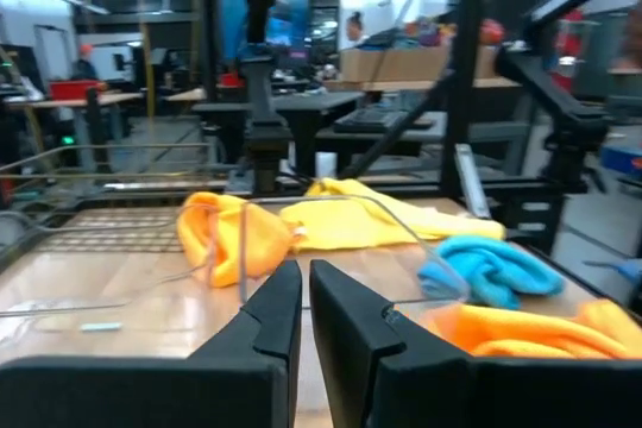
Q: What lateral direction should the gripper take to retreat from the orange towel @ (x=492, y=332)?
A. left
B. right
A: A
Q: Determine whether the turquoise towel @ (x=499, y=271) must move left or right to become horizontally centred in the image.
A. right
B. left
A: B
Q: Would the fingertips overshoot the orange towel @ (x=492, y=332) if the gripper advanced 4.1 inches?
A. Yes
B. No
A: B
Q: Would a 4 inches advance along the gripper axis leave the fingertips short of the level of the turquoise towel @ (x=499, y=271)?
A. No
B. Yes
A: B
